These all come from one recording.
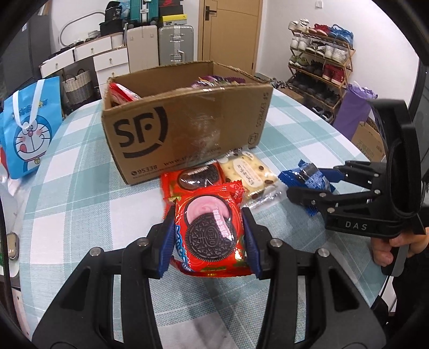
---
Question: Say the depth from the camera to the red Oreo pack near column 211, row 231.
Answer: Estimated at 0.11 m.

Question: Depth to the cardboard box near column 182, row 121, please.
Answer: Roughly 0.20 m.

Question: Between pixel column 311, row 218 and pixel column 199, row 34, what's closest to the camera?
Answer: It's pixel column 311, row 218.

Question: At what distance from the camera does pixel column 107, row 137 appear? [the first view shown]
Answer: The depth is 0.17 m.

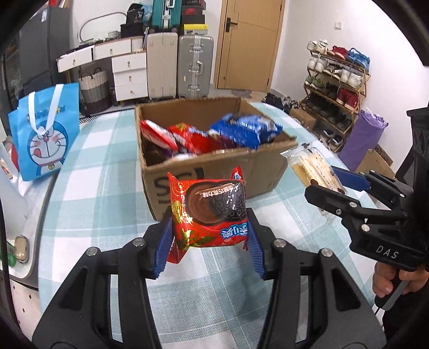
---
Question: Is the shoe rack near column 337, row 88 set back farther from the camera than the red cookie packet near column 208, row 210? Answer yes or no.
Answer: yes

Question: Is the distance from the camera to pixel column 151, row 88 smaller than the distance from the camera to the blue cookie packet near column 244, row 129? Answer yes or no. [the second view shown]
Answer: no

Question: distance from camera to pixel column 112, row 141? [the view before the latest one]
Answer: The camera is 0.18 m from pixel column 112, row 141.

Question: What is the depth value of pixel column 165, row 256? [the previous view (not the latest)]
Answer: Its depth is about 0.08 m.

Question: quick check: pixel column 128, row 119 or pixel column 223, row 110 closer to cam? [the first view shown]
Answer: I'd say pixel column 128, row 119.

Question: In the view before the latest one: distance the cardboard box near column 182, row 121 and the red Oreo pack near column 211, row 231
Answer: The distance is about 0.15 m.

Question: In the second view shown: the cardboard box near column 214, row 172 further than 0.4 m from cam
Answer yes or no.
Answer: no

